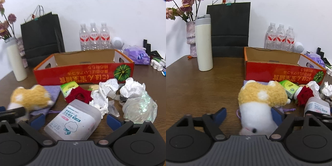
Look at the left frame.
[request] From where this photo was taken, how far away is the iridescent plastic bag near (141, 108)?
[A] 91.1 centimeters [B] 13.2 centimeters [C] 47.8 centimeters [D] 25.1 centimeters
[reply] B
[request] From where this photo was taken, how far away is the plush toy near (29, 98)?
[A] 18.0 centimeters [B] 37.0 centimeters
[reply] A
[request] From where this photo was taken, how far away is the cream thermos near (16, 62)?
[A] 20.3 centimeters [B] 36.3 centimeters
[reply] B
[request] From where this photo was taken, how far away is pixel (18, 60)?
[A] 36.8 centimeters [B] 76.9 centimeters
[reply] A
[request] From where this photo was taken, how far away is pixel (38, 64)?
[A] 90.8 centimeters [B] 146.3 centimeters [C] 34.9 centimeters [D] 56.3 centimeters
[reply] D
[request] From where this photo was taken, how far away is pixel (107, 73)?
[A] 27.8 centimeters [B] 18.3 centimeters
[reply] A
